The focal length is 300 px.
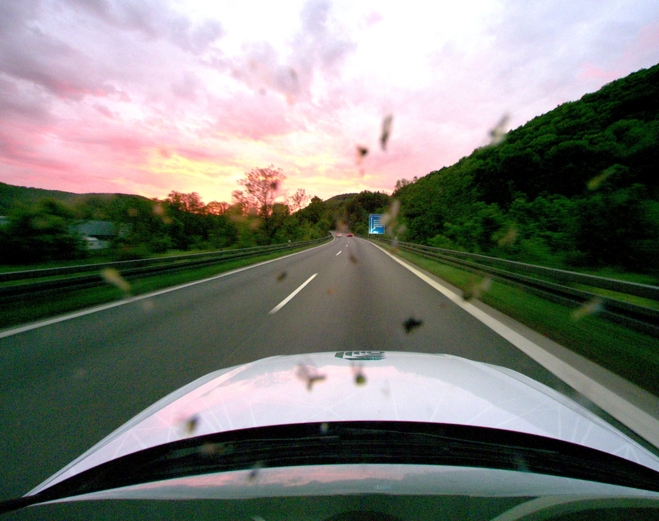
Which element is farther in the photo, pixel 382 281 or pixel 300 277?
pixel 300 277

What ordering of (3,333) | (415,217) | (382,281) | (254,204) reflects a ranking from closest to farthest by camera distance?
(3,333) < (382,281) < (415,217) < (254,204)

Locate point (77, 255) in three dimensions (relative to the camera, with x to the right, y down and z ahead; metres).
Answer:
(-50.88, -1.29, 67.15)

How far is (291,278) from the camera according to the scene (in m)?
11.7

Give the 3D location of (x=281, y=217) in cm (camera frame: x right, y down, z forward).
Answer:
(-762, -707, 5047)

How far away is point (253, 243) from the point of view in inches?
1137

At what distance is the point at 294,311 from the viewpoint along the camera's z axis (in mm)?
6521

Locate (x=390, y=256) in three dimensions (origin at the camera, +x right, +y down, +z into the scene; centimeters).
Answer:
(431, -28, 2107)

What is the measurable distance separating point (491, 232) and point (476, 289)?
594 inches

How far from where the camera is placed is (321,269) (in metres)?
14.3

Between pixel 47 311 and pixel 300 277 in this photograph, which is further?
pixel 300 277

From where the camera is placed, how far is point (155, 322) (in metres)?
6.06

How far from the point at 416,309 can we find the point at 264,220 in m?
45.5

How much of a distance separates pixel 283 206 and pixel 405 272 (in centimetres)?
4071

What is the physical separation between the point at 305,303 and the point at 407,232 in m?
54.9

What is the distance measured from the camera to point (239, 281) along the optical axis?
11517 mm

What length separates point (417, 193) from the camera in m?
41.4

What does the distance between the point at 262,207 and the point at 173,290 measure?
1626 inches

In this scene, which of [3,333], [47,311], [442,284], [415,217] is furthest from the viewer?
[415,217]

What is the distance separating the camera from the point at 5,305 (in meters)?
6.85

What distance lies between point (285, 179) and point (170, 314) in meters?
44.9

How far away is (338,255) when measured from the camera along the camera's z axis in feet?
78.0

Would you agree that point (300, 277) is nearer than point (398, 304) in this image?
No
